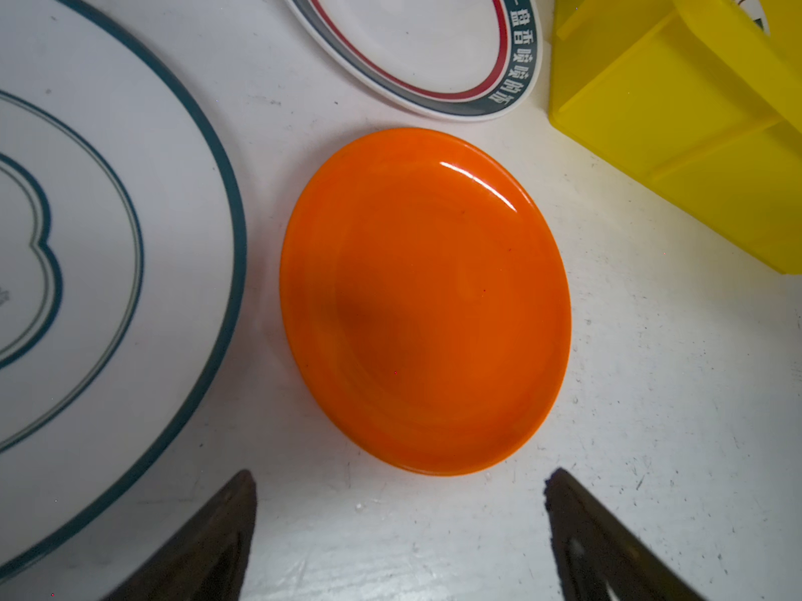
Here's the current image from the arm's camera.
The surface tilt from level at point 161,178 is 22 deg.
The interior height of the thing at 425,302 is 1 cm.
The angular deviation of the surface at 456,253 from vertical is 87 deg.
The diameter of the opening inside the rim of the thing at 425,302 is 14 cm.
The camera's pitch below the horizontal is 63 deg.
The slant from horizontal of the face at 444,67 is 1 deg.
